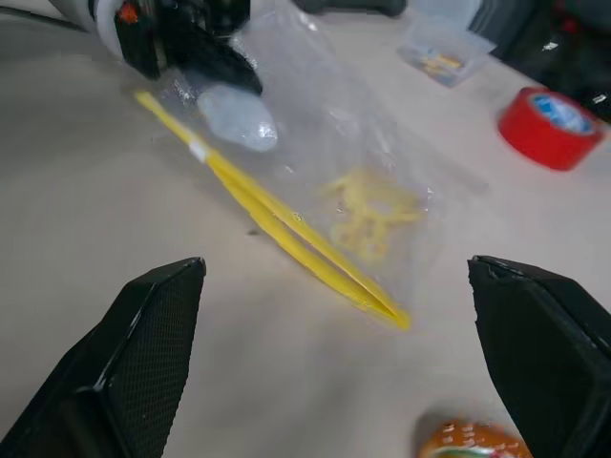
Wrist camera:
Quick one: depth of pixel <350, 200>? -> About 296 millimetres
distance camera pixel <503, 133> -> About 456 millimetres
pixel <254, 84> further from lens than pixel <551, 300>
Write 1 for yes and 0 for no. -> 1
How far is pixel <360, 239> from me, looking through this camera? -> About 276 millimetres
